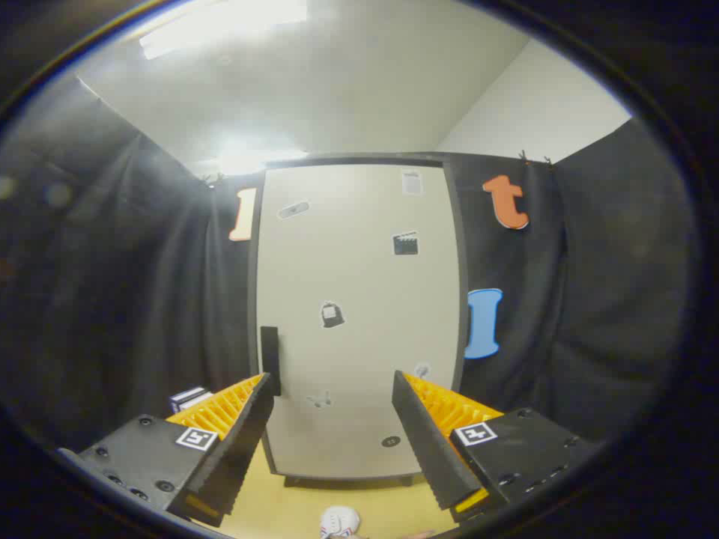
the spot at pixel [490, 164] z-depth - 917 mm
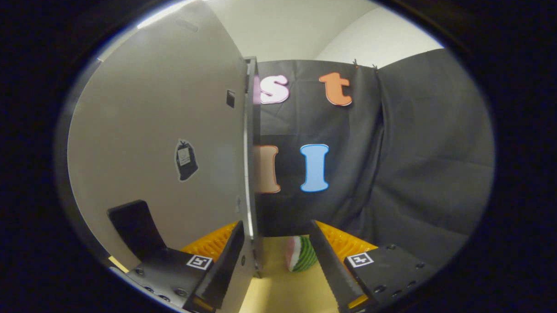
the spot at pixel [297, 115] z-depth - 824 mm
